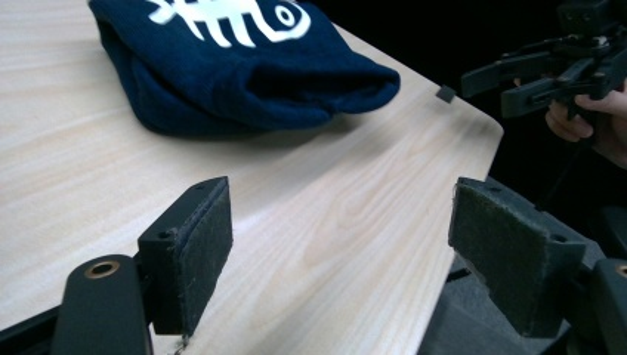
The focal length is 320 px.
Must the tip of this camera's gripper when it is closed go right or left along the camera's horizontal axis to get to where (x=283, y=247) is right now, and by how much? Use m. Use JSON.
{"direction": "left", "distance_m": 0.026}

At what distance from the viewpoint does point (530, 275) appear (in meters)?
0.069

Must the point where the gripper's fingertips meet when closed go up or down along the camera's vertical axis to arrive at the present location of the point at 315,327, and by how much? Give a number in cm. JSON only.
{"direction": "down", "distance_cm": 6.2}

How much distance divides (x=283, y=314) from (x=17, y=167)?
0.487 ft

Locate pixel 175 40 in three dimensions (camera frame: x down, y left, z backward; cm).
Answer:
(-8.7, 8.7, -20.3)

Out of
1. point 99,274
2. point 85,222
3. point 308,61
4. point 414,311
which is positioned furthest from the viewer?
point 308,61

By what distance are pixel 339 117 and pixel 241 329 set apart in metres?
0.199

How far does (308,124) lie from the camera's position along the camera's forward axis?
20.0cm

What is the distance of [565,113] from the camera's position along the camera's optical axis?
0.302 meters

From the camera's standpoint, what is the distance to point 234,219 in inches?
6.87

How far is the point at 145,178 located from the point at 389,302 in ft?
0.485

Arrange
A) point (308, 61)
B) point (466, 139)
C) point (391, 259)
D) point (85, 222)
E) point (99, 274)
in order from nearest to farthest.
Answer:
point (99, 274)
point (85, 222)
point (391, 259)
point (308, 61)
point (466, 139)

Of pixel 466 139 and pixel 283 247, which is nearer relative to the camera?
pixel 283 247

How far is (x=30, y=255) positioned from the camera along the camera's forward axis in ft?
0.430

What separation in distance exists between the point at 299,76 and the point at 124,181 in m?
0.119

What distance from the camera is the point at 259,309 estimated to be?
0.472ft

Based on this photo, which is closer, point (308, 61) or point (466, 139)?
point (308, 61)

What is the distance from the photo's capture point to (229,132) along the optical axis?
0.719 feet

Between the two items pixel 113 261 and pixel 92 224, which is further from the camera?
pixel 92 224

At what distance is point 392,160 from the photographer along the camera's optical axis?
0.869 feet

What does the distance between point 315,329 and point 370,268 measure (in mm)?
49

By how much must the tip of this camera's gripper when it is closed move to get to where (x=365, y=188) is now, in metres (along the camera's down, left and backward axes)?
(0.002, -0.028, -0.116)

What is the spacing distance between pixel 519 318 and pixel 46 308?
156 millimetres

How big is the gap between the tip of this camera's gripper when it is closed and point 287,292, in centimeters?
6.8

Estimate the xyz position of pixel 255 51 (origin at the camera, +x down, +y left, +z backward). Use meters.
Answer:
(-0.096, 0.043, -0.243)

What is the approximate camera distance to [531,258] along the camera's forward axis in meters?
0.068

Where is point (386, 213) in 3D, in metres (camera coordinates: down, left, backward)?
(0.025, -0.051, -0.217)
